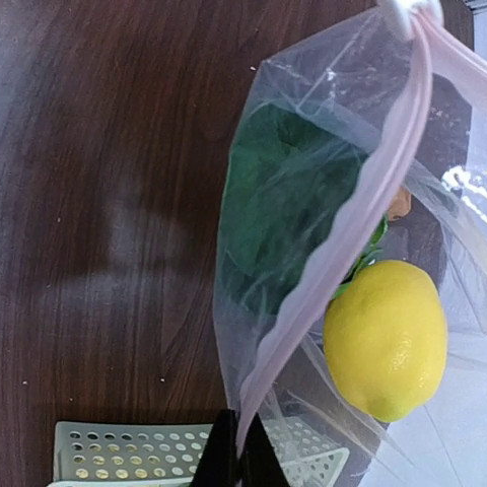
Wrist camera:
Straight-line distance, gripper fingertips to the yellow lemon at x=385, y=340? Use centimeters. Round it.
8 centimeters
